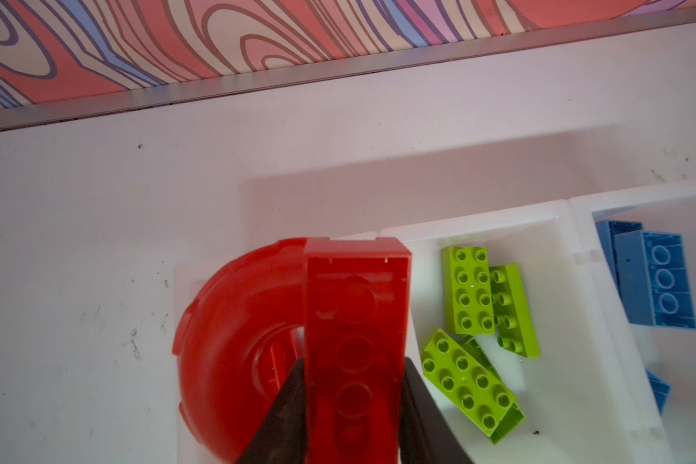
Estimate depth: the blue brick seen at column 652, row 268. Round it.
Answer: 19 centimeters
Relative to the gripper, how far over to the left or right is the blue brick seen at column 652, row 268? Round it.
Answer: right by 23 centimeters
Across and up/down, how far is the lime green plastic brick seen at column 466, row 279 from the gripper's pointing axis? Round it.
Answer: right by 9 centimeters, down by 4 centimeters
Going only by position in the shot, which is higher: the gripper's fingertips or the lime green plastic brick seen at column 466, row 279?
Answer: the lime green plastic brick seen at column 466, row 279
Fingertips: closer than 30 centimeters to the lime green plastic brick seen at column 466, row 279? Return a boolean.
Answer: true
